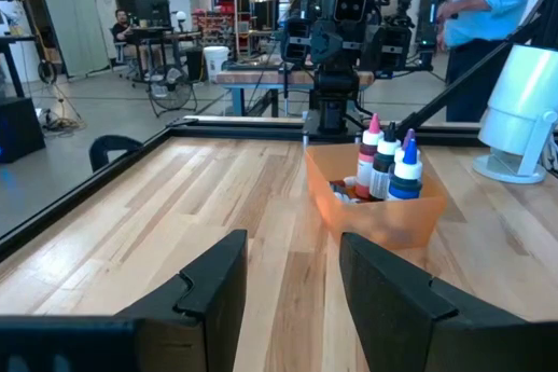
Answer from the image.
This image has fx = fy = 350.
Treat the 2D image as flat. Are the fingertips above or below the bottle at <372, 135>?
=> below
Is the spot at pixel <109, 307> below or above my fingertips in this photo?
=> below
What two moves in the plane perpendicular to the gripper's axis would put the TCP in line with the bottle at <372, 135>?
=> 13.1 cm right / 3.9 cm down
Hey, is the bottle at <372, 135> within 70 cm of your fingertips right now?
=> yes
